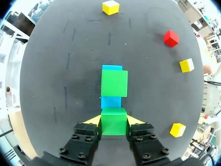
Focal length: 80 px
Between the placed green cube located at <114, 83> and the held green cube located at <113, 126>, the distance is 5.2cm.
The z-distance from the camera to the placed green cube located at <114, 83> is 9.2cm.
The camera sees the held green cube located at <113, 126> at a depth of 9.0cm.
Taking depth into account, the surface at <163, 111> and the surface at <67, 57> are 24.2cm apart.
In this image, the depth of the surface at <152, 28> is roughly 16.0cm.
